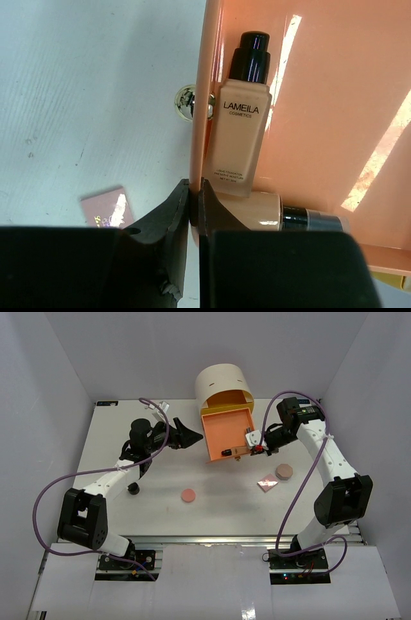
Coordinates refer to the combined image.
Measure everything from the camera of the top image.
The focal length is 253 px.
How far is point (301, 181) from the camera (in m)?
0.178
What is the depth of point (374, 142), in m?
0.167
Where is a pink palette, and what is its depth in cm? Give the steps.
Position in the image: (106, 206)
Edge pixels: (85, 217), (128, 204)
Apparent size = √((128 - 85)² + (217 - 204)²) = 45 px
Actual size ≈ 5.3 cm
Depth = focal length × actual size / apparent size = 253 × 5.3 / 45 = 29.8 cm
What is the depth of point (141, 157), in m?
0.327
